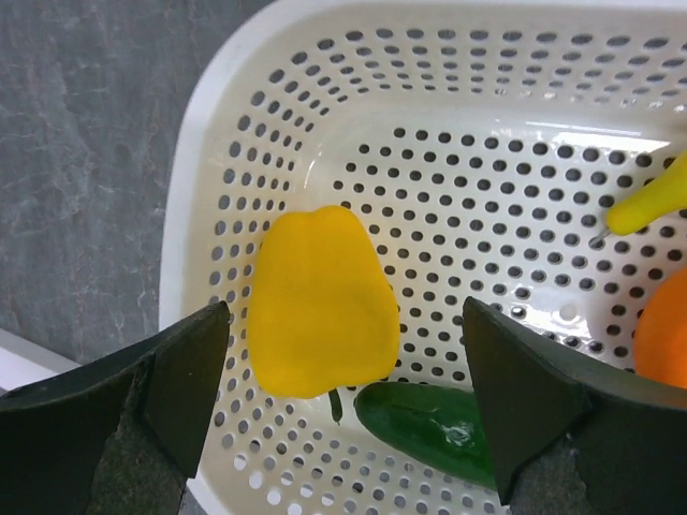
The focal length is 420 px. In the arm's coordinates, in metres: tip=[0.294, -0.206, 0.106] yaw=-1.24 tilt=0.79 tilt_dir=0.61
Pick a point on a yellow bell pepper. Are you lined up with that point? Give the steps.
Yellow bell pepper: pixel (323, 311)
Going straight down, the gripper lands at: (368, 290)
Gap right in the picture ≈ -0.017 m
Gap up in the picture ≈ -0.008 m
Picture right, in the arm's axes = (cos(yaw), sin(yaw)) = (cos(-1.24), sin(-1.24)) = (0.325, -0.946)
Picture up, in the arm's axes = (-sin(yaw), cos(yaw)) = (0.946, 0.325)
Move = gap right × picture right + gap up × picture up = -0.017 × (0.325, -0.946) + (-0.008) × (0.946, 0.325) = (-0.013, 0.013) m
New position = tip + move = (0.294, -0.206) + (-0.013, 0.013) = (0.281, -0.193) m
Length of the move = √((-0.013)² + 0.013²) = 0.018 m
Lined up (within 0.02 m)? 0.018 < 0.02, so yes
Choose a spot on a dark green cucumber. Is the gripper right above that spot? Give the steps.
Dark green cucumber: pixel (427, 423)
Going straight down, the gripper lands at: (368, 290)
Gap right in the picture ≈ 0.026 m
Gap up in the picture ≈ -0.069 m
Picture right, in the arm's axes = (cos(yaw), sin(yaw)) = (cos(-1.24), sin(-1.24)) = (0.325, -0.946)
Picture up, in the arm's axes = (-sin(yaw), cos(yaw)) = (0.946, 0.325)
Move = gap right × picture right + gap up × picture up = 0.026 × (0.325, -0.946) + (-0.069) × (0.946, 0.325) = (-0.057, -0.047) m
New position = tip + move = (0.294, -0.206) + (-0.057, -0.047) = (0.237, -0.253) m
Length of the move = √((-0.057)² + (-0.047)²) = 0.074 m
Lined up (within 0.02 m)? 0.074 ≥ 0.02, so no
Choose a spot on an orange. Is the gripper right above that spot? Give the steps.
Orange: pixel (661, 329)
Going straight down, the gripper lands at: (368, 290)
Gap right in the picture ≈ 0.121 m
Gap up in the picture ≈ -0.014 m
Picture right, in the arm's axes = (cos(yaw), sin(yaw)) = (cos(-1.24), sin(-1.24)) = (0.325, -0.946)
Picture up, in the arm's axes = (-sin(yaw), cos(yaw)) = (0.946, 0.325)
Move = gap right × picture right + gap up × picture up = 0.121 × (0.325, -0.946) + (-0.014) × (0.946, 0.325) = (0.026, -0.119) m
New position = tip + move = (0.294, -0.206) + (0.026, -0.119) = (0.320, -0.325) m
Length of the move = √(0.026² + (-0.119)²) = 0.122 m
Lined up (within 0.02 m)? 0.122 ≥ 0.02, so no
